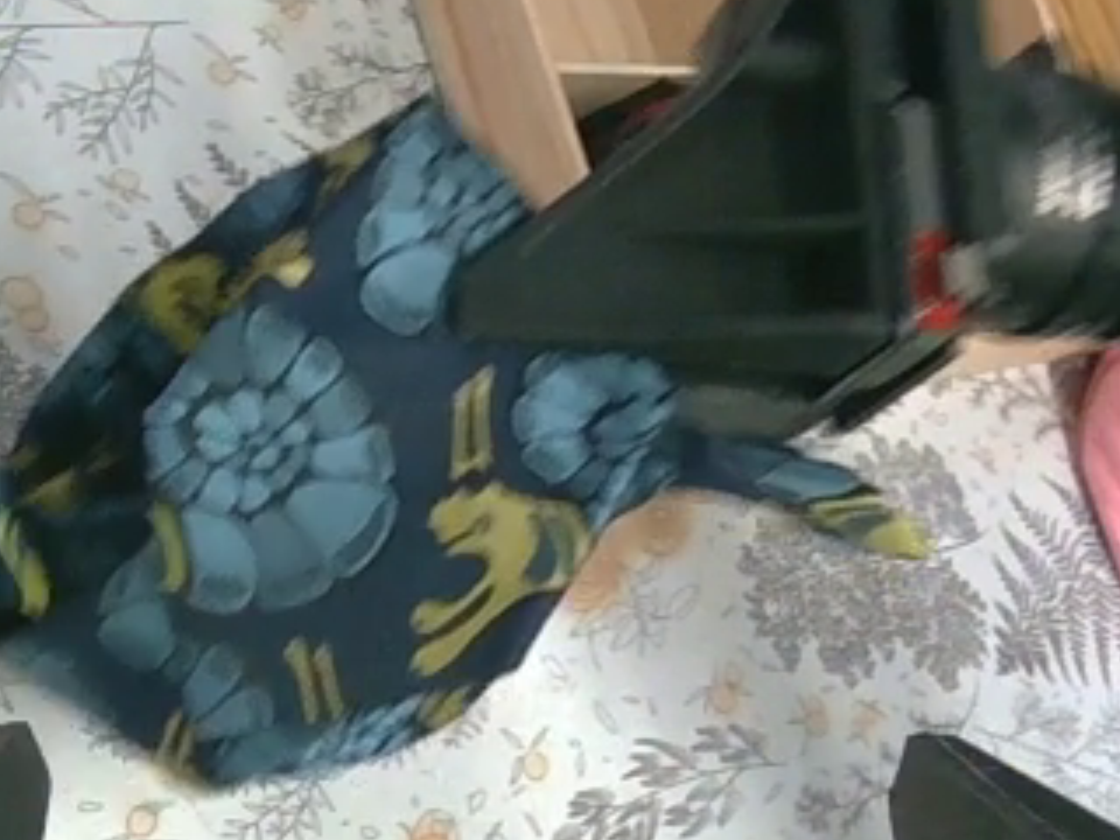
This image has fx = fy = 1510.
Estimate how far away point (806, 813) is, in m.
0.542
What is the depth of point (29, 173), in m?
0.418
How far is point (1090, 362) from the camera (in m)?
0.721
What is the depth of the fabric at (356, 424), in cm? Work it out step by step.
Real size ~ 11.0 cm
Edges: (266, 181), (465, 716)
Size in pixels = sqrt((465 - 266)**2 + (716 - 181)**2) = 571 px
Depth = focal length * real size / size in pixels = 1510 * 11.0 / 571 = 29.1 cm
